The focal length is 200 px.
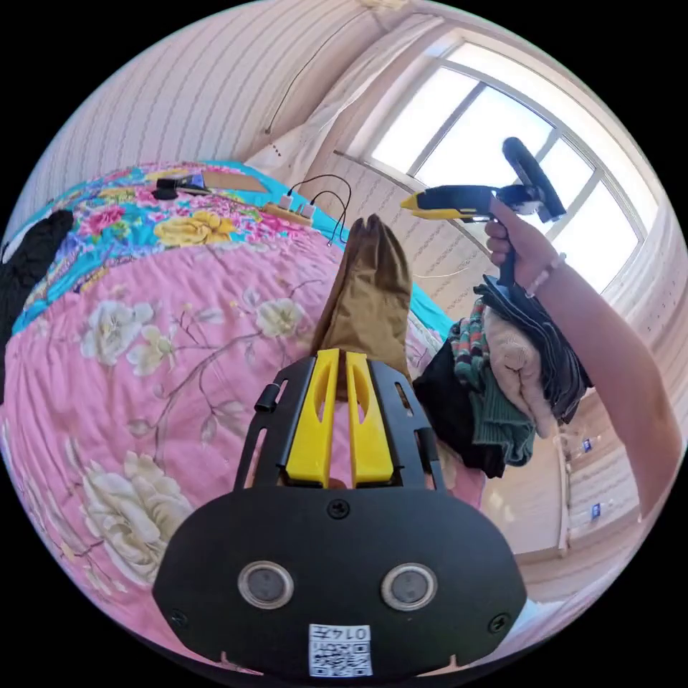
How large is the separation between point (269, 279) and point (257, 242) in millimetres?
199

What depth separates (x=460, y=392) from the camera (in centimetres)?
36.6

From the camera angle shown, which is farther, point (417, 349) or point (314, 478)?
point (417, 349)

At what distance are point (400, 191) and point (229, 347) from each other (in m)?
1.527

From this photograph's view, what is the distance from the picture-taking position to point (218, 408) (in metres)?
0.229

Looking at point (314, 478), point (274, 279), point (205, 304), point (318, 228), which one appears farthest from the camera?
point (318, 228)

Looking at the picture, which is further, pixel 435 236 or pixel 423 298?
pixel 435 236

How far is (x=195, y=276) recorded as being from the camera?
31.9 centimetres

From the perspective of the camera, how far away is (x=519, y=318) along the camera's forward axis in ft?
0.904

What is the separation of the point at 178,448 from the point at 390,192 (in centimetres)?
169.9

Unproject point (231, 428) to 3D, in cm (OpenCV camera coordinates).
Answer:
(-15.0, 10.1, 22.5)

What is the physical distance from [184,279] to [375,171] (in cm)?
155.7

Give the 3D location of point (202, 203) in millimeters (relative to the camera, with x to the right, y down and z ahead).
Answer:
(-513, -524, 483)

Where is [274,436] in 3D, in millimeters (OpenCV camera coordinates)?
(-28, 32, 70)

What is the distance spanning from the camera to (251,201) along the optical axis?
0.648m

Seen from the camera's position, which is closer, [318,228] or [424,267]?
[318,228]

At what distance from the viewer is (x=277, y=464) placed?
0.061 m

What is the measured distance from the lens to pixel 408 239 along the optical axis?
4.199ft

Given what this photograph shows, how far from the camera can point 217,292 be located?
32.5 cm

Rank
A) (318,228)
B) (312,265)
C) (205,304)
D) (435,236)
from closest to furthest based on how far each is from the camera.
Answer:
(205,304) < (312,265) < (318,228) < (435,236)

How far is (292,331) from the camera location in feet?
1.202

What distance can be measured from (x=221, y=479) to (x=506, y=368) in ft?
1.512

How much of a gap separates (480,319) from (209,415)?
22.39 inches
